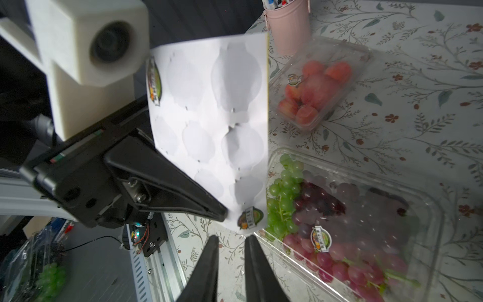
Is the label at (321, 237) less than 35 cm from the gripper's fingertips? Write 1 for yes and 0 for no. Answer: 1
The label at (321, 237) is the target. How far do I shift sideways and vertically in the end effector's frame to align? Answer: right: 9.6 cm and down: 8.0 cm
